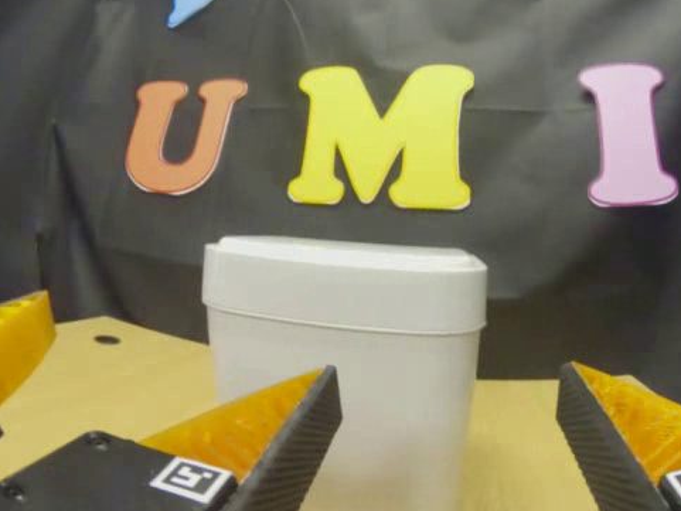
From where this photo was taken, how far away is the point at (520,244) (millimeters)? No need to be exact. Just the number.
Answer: 706
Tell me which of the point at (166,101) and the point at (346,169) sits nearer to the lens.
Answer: point at (346,169)
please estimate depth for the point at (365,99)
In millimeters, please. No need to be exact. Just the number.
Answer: 799
